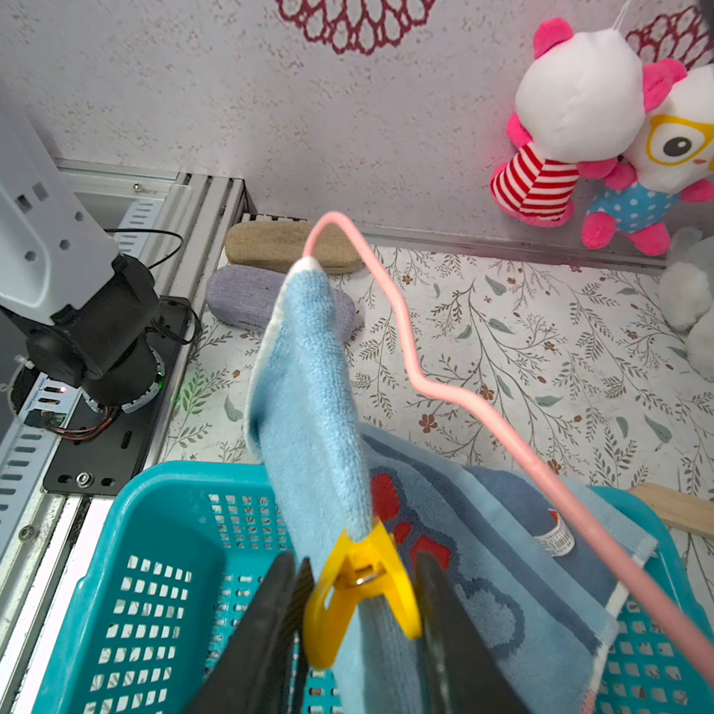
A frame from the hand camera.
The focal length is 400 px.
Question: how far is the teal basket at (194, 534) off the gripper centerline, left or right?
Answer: left 11.6 cm

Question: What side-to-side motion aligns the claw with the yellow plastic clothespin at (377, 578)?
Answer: right 0.4 cm

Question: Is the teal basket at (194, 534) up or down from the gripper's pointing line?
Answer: down

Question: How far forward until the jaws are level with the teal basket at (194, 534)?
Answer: 13.7 cm

